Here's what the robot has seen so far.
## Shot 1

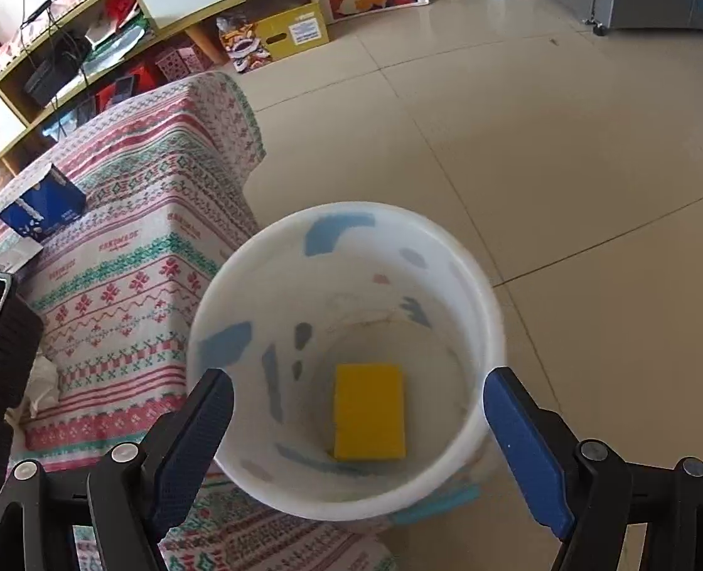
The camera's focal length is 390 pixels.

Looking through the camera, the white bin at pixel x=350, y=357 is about 38.8 cm away.
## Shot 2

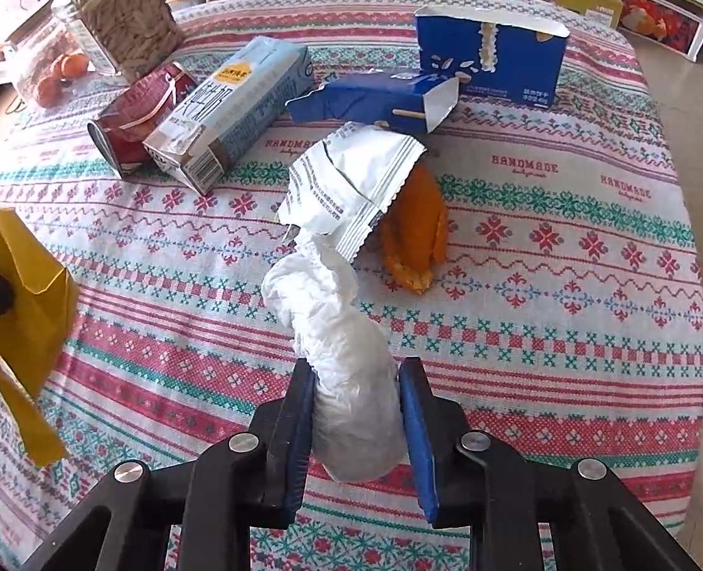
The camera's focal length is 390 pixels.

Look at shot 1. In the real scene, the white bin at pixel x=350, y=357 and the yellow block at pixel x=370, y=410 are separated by 6.8 cm, point to point.
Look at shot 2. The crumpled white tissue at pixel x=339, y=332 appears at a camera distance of 11.1 cm.
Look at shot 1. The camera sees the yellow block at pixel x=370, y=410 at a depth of 33.6 cm.
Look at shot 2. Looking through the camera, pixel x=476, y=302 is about 17.4 cm away.
